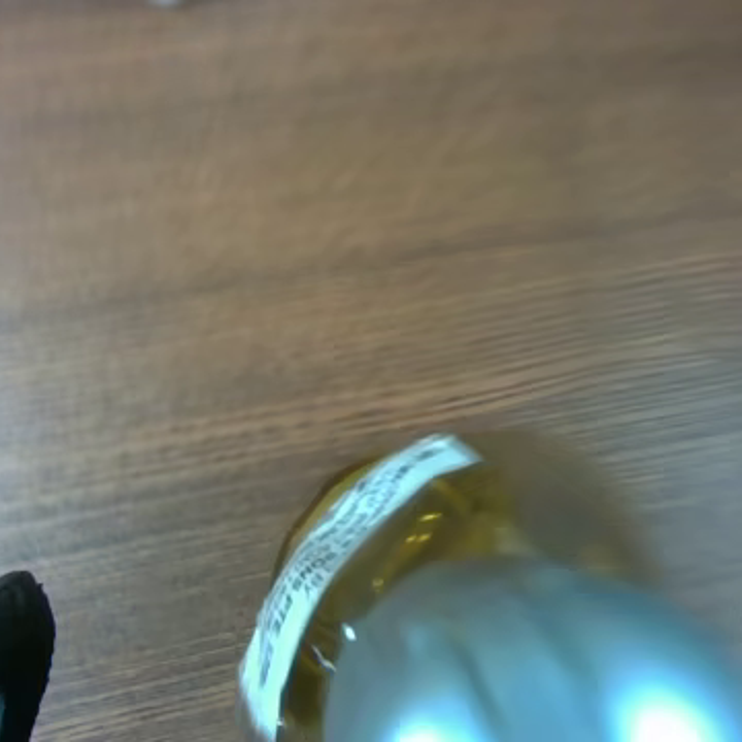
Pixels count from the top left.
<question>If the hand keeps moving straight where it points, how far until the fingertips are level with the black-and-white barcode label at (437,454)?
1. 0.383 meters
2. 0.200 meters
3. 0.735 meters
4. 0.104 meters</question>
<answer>4. 0.104 meters</answer>
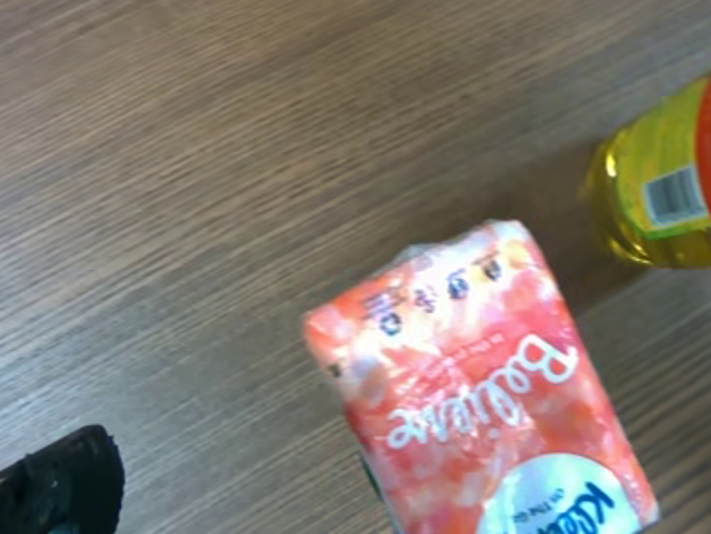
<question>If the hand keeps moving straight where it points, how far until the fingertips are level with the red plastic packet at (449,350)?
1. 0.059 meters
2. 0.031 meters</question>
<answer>2. 0.031 meters</answer>
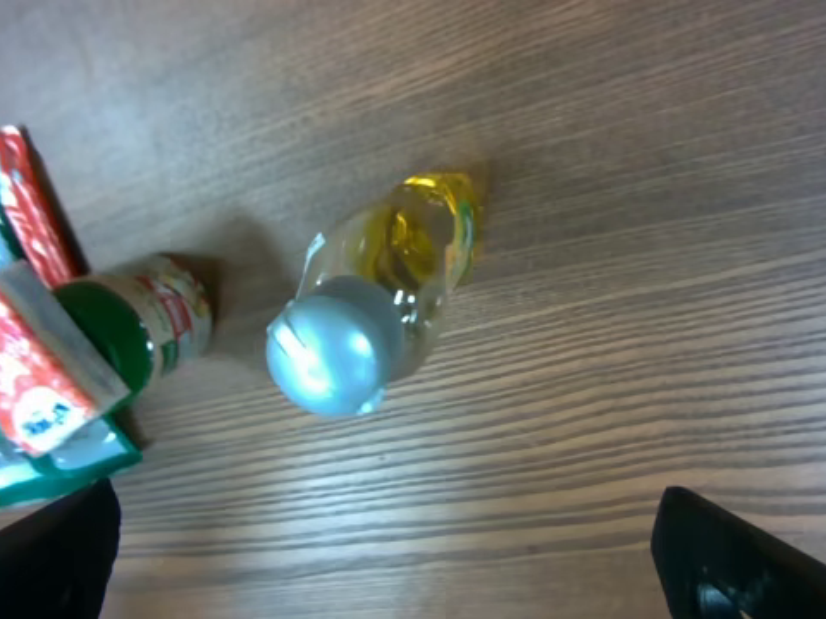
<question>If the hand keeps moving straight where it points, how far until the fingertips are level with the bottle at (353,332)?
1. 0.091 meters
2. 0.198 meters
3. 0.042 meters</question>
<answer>3. 0.042 meters</answer>
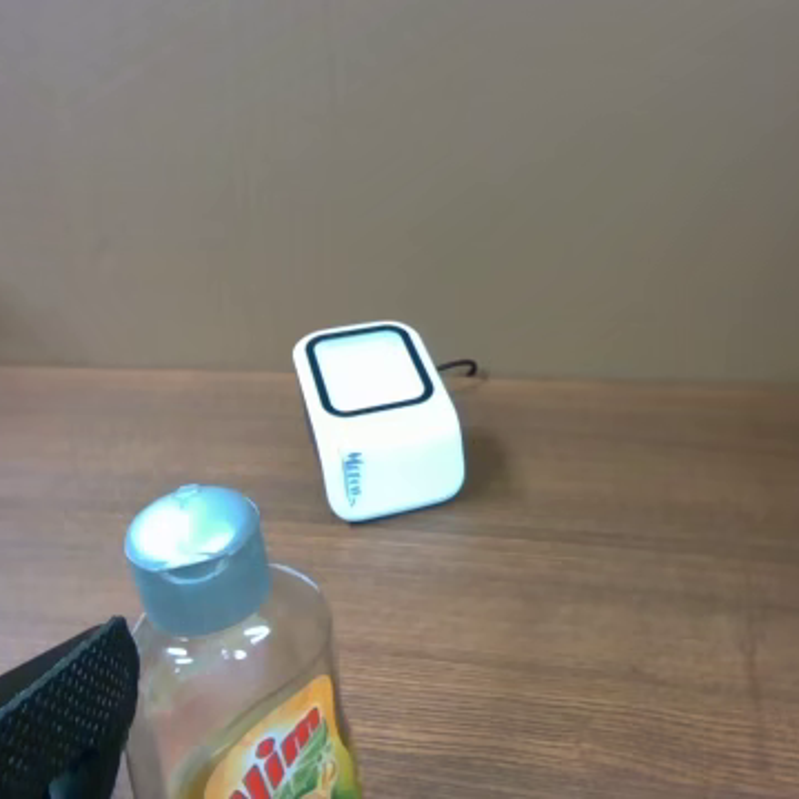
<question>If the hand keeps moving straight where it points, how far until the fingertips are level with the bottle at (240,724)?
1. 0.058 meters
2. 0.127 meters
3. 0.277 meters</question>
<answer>1. 0.058 meters</answer>
